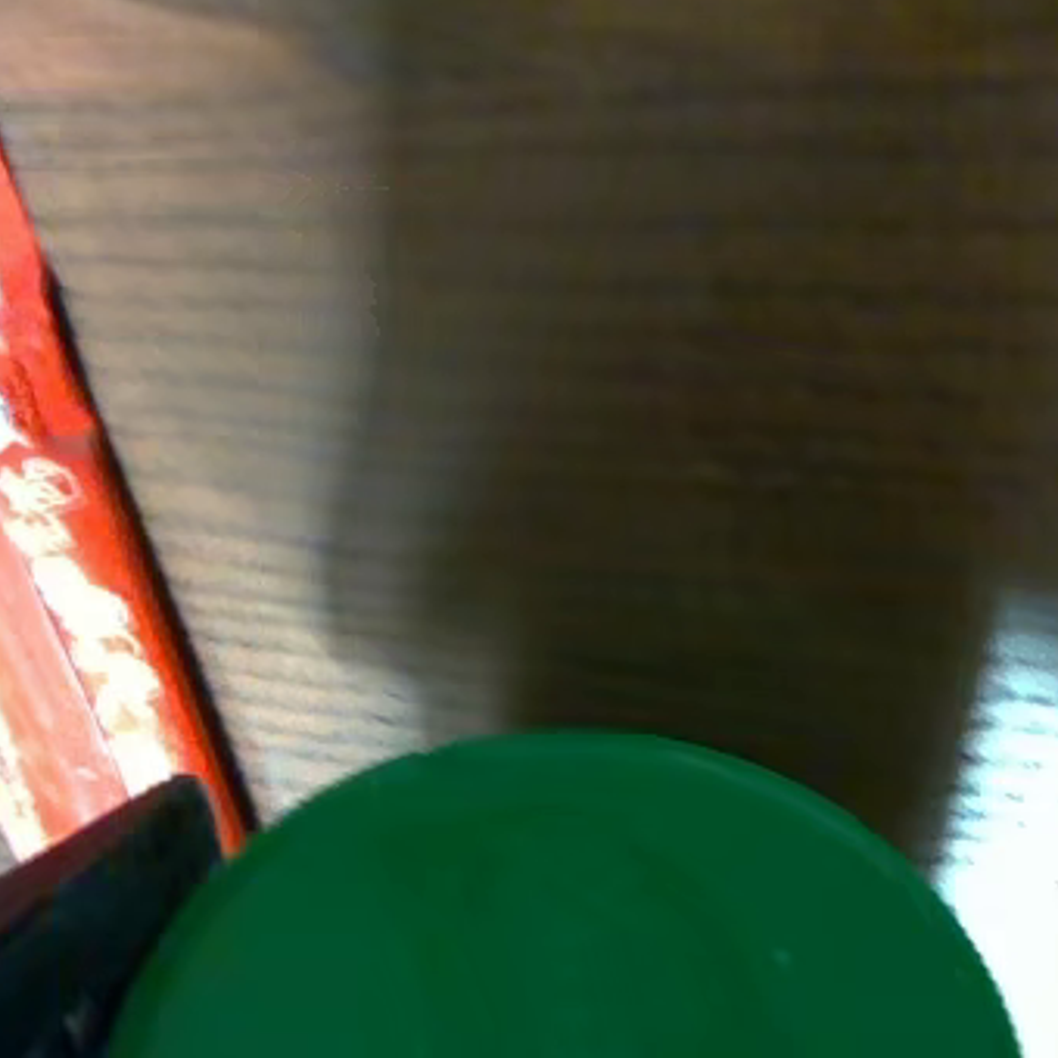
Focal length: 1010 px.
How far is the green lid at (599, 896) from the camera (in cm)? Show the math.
Real size ≈ 5.8 cm
Endpoints: (194, 896), (935, 896)
Apparent size = 935 - 194 = 741 px
Distance from the camera = focal length * real size / apparent size = 1010 * 5.8 / 741 = 7.9 cm
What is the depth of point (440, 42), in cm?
8.7
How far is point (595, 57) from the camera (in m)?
0.084
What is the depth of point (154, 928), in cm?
7.5
